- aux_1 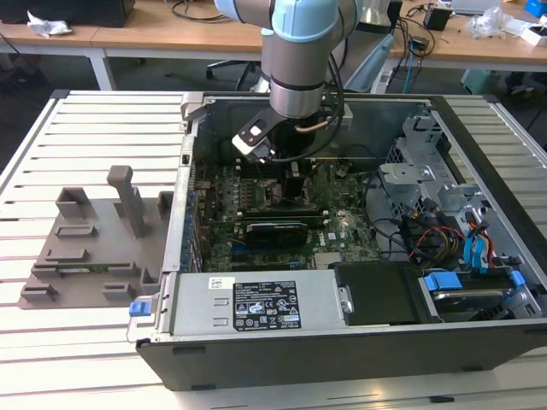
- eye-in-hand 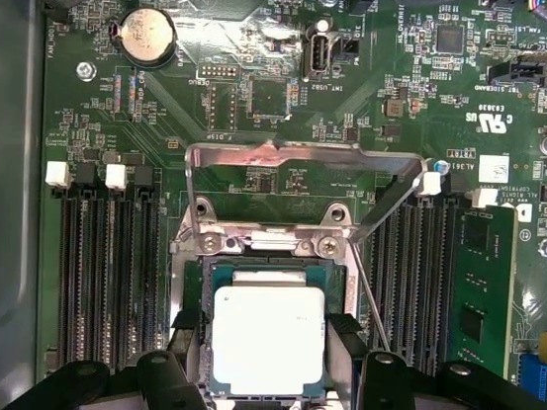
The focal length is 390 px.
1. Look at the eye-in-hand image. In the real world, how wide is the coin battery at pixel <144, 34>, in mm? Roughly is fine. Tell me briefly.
22 millimeters wide.
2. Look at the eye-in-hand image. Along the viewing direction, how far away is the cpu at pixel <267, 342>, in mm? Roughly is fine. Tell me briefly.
About 147 millimeters from the camera.
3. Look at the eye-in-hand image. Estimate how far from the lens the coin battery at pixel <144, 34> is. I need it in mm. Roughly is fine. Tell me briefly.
About 149 millimeters.
